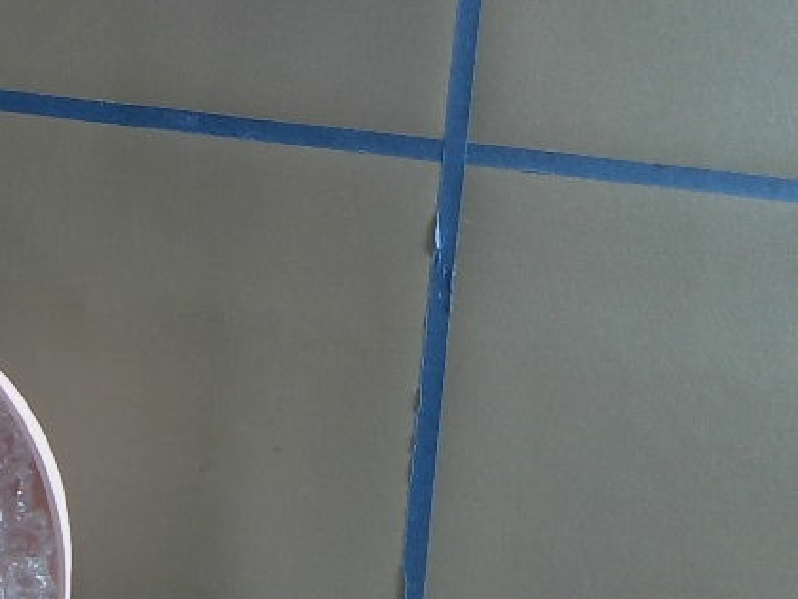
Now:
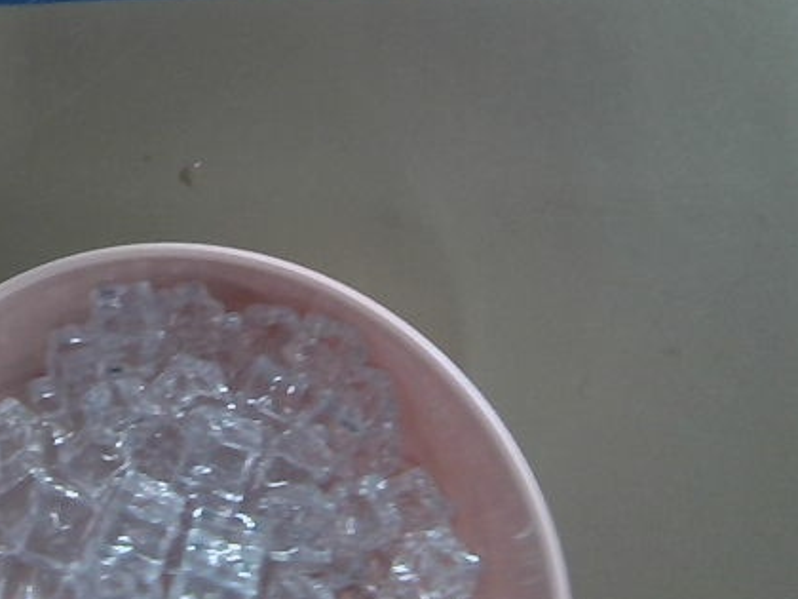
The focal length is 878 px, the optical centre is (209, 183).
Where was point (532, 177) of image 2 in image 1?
[194, 292]
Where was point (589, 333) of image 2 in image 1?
[219, 427]
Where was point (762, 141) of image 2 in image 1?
[374, 291]
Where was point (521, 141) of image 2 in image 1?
[190, 261]
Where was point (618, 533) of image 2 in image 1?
out of view
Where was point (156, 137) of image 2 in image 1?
out of view
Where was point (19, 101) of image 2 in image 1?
out of view
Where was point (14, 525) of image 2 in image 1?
out of view
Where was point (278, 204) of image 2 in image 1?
out of view
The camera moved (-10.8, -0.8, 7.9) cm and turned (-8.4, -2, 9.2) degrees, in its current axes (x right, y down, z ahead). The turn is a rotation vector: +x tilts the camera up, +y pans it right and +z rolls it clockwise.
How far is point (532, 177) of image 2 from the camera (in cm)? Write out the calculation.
Match in image 1: (194, 292)
Lens distortion: small
Without the rotation = (194, 292) rotated by (8.4, 2, -9.2) degrees = (232, 162)
Disparity in x = 232 - 532 = -300 px
Pixels from centre = 232 - 209 = 23 px
Depth = (focal length * move right - pixels from centre * move ahead) / disparity = (878 * (-10.8) - 23 * 7.9) / (-300) = (-9482.4 - 181.7) / (-300) = -9664.1 / (-300) = 32.2 cm
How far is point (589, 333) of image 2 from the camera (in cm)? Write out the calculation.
Match in image 1: (219, 427)
Lens distortion: small
Without the rotation = (219, 427) rotated by (8.4, 2, -9.2) degrees = (277, 287)
Disparity in x = 277 - 589 = -312 px
Pixels from centre = 277 - 209 = 68 px
Depth = (focal length * move right - pixels from centre * move ahead) / disparity = (878 * (-10.8) - 68 * 7.9) / (-312) = (-9482.4 - 537.2) / (-312) = -10019.6 / (-312) = 32.1 cm
